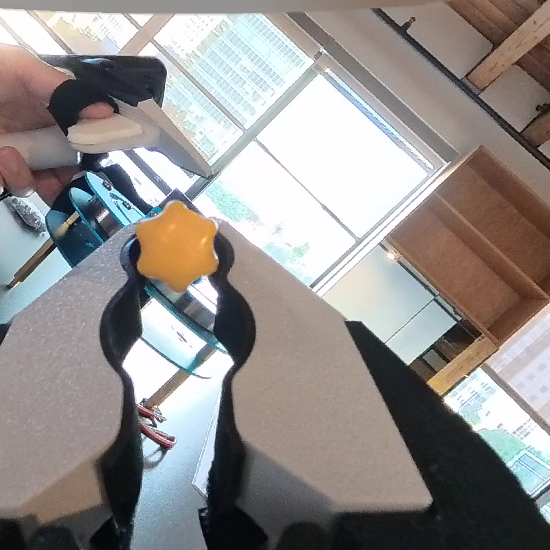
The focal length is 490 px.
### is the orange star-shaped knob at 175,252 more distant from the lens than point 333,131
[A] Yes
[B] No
B

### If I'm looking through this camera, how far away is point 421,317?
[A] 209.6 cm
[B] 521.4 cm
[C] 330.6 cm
C

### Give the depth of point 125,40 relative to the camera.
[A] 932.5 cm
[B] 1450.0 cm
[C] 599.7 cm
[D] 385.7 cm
D

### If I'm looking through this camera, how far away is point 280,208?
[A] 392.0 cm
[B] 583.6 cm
A

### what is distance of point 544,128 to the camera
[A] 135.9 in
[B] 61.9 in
A

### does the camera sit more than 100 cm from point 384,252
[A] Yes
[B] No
A

